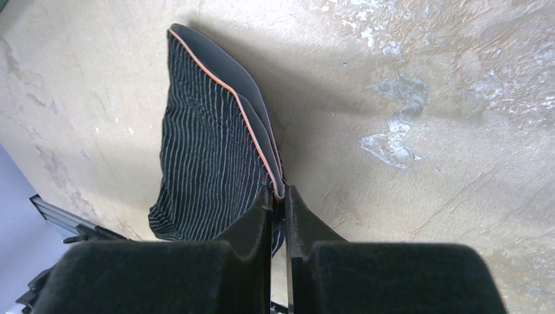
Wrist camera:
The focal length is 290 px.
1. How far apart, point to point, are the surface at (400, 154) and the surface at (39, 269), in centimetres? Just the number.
92.7
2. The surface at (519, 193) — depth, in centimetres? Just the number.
15.5
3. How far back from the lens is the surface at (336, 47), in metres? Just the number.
0.161
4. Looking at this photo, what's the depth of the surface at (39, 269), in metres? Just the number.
0.720
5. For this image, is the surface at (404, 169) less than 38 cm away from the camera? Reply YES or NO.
YES
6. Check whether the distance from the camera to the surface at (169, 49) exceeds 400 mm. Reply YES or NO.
NO
